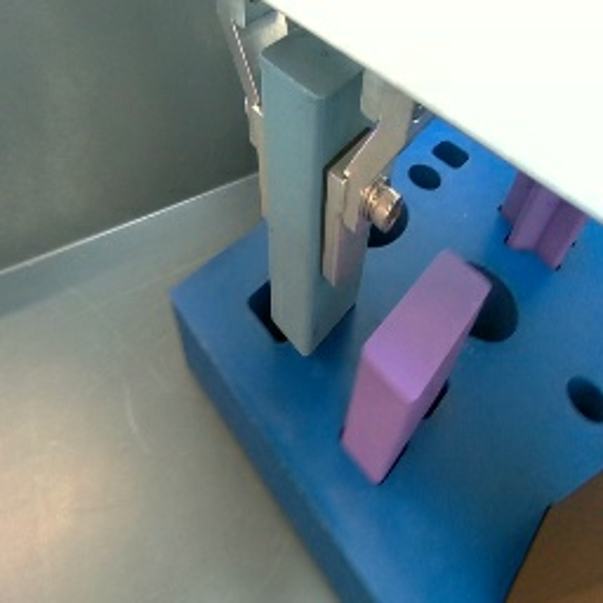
camera to point (x=540, y=93) longer than camera to point (x=206, y=57)? Answer yes or no.
no
Point (x=45, y=512) — depth?
18.4 cm
how much further is point (x=575, y=472) than point (x=462, y=585) from the cam
2.2 cm
How far does the camera sit from point (x=90, y=102)?
24.4 cm
i need the depth for point (x=267, y=378)
17.0 cm
How much is the distance from point (x=540, y=93) to point (x=462, y=585)?
12.7 cm
